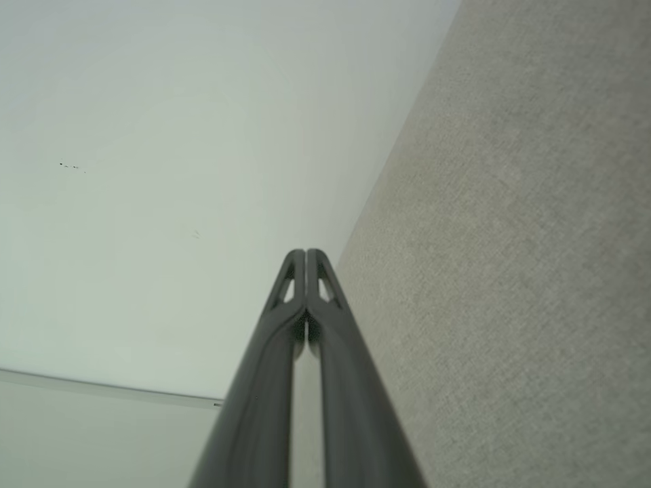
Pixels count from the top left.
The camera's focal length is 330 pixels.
- the spot at pixel (x=53, y=18) minus the spot at pixel (x=440, y=85) depth: 120 millimetres
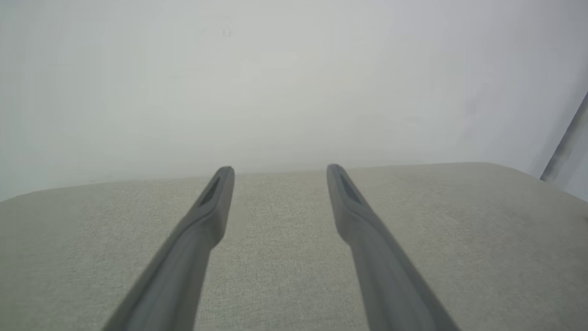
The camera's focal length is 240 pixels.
- the spot at pixel (x=252, y=284) minus the spot at pixel (x=388, y=251) depth: 174 millimetres
